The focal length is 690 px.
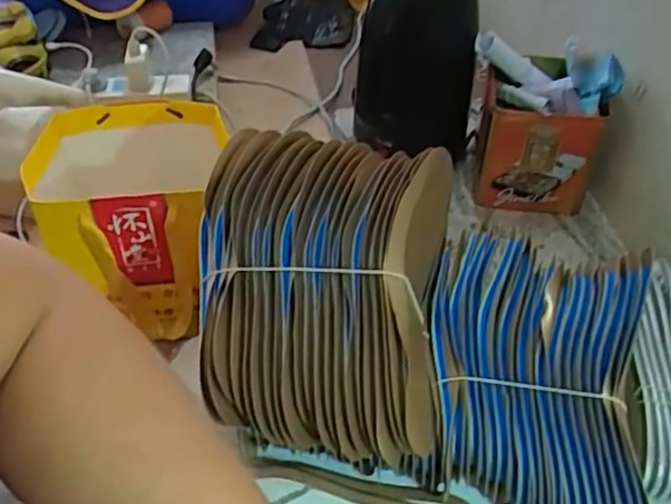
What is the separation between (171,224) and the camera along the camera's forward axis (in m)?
0.641

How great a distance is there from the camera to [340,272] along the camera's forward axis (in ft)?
1.686

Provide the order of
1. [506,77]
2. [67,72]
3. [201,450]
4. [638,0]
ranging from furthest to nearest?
[67,72] → [506,77] → [638,0] → [201,450]

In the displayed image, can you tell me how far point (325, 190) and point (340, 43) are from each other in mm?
797

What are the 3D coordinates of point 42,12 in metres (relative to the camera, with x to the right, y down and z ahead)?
(-0.476, -0.389, 1.116)

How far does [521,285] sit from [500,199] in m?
0.265

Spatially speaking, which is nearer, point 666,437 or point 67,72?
point 666,437

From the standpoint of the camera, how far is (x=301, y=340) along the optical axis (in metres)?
0.513

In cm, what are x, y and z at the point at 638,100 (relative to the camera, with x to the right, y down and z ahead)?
(33.6, -16.8, 76.1)

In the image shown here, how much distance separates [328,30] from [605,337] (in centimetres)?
93.0

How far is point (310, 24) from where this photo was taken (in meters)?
1.294

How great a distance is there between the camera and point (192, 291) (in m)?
0.714

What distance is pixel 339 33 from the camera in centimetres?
129.4

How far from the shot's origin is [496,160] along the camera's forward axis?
0.817 meters

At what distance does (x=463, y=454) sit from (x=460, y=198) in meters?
0.392

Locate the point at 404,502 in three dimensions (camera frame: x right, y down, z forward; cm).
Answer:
(5.6, 20.4, 55.9)

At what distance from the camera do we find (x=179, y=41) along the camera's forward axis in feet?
3.685

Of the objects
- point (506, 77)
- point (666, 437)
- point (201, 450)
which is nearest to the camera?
point (201, 450)

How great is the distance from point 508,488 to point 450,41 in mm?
477

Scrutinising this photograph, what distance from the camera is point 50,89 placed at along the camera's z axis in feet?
2.671

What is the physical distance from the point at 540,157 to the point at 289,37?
64.0 cm
